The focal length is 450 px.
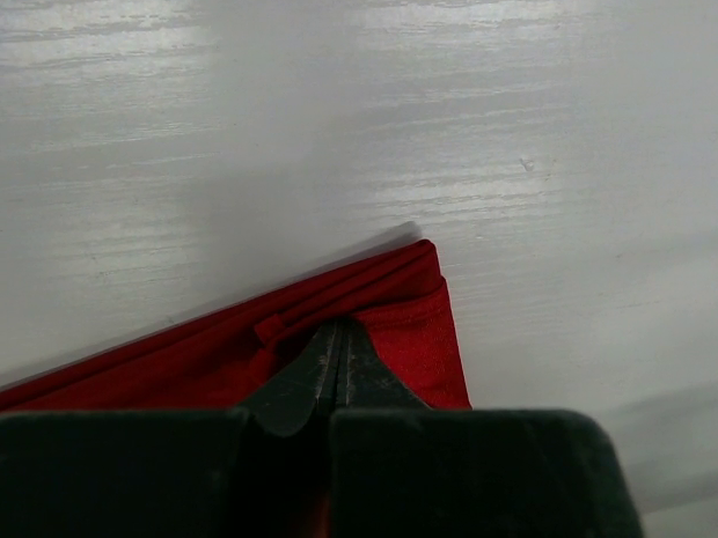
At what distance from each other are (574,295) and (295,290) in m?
0.11

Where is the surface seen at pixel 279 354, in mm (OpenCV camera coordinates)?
(-27, 29, 151)

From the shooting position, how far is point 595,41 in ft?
0.42

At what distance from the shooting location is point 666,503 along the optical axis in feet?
0.89

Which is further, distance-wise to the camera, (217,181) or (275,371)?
(275,371)

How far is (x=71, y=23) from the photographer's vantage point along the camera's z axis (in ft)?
0.33

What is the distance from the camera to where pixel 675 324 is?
19.2 centimetres

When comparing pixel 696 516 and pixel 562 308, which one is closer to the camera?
pixel 562 308

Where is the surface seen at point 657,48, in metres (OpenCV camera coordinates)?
(0.087, -0.064, 0.132)

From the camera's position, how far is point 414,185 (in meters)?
0.14

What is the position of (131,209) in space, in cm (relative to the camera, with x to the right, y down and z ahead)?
(-6.2, -1.6, 12.4)

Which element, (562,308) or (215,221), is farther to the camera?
(562,308)

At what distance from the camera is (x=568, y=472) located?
3.1 centimetres

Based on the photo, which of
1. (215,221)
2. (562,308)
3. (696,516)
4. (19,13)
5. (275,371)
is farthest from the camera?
(696,516)

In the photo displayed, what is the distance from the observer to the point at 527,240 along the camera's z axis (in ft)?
0.51

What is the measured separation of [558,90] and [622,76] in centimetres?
2.1

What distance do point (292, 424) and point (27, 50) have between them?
0.340ft

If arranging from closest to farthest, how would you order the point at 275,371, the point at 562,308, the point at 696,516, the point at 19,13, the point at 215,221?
the point at 19,13, the point at 215,221, the point at 275,371, the point at 562,308, the point at 696,516

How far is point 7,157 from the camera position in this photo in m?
0.11

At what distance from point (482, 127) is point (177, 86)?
0.08 meters

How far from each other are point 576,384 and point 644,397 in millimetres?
45

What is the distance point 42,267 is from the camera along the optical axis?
0.13 metres

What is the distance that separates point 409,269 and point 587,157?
67mm
